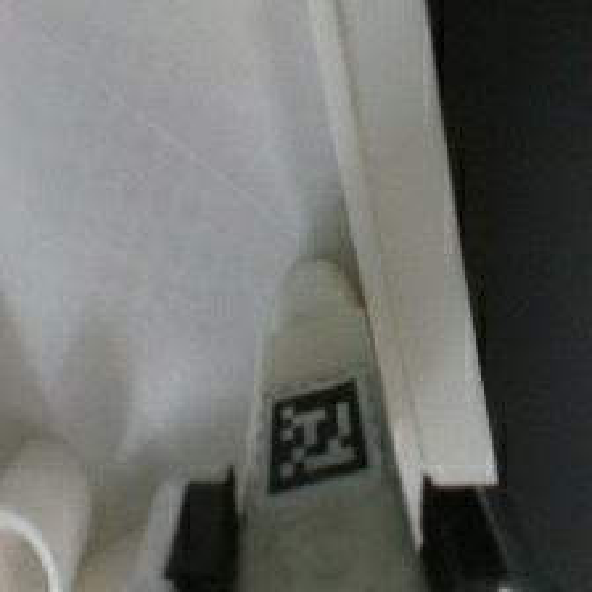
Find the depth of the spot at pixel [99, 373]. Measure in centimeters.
15.8
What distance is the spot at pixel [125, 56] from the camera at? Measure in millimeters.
134
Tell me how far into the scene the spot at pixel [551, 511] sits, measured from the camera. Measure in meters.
0.169
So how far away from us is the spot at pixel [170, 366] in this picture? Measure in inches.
6.2
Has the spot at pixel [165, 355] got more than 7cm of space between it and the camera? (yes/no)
Yes
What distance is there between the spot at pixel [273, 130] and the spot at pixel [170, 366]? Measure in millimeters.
63
